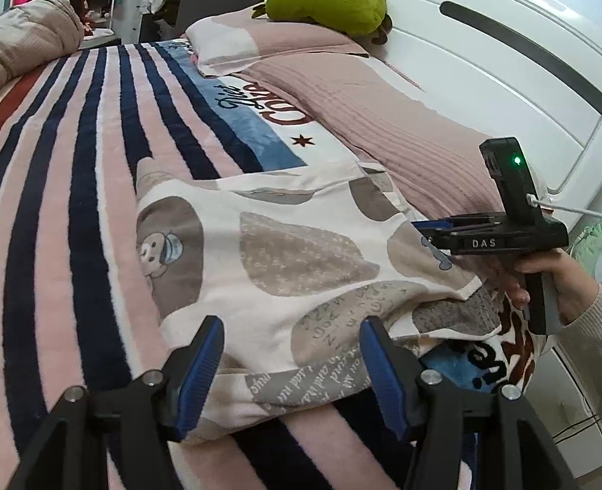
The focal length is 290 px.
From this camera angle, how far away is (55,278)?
0.520ft

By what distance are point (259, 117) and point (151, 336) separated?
39.8cm

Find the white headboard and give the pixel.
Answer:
(505, 47)

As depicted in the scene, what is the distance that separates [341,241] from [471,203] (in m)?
0.22

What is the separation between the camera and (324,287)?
187mm

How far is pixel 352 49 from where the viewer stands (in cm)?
65.0

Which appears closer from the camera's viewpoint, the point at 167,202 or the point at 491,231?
the point at 167,202

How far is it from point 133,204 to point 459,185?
38.4 centimetres

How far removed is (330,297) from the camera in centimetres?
18.3

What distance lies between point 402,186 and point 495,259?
0.573ft

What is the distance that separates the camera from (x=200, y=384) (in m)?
0.08

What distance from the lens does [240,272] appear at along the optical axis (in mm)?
167

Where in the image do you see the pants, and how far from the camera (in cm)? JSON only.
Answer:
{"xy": [276, 259], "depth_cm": 18.2}

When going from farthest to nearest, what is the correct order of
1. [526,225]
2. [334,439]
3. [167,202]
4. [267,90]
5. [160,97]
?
[267,90] → [160,97] → [526,225] → [167,202] → [334,439]

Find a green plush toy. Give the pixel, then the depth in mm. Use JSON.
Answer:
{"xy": [328, 5], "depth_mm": 584}

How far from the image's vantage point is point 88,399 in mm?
58

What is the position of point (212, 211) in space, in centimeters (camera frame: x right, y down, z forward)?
(-5.7, -2.1, 17.7)

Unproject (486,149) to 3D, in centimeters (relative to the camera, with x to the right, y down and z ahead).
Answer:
(18.3, -9.3, 22.9)

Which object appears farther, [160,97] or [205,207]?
[160,97]

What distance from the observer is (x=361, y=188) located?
27.9 cm
